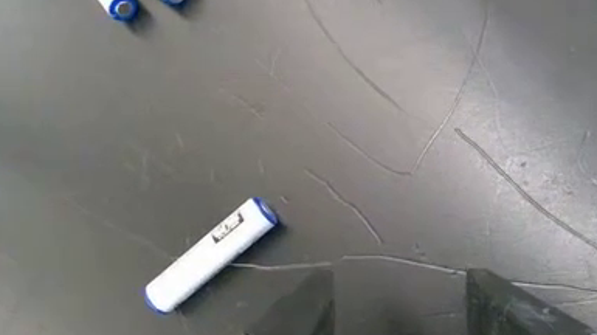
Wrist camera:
| tabletop (x, y) | column 543, row 109 |
| depth reading for the white battery @ column 213, row 253 | 14.2 centimetres |
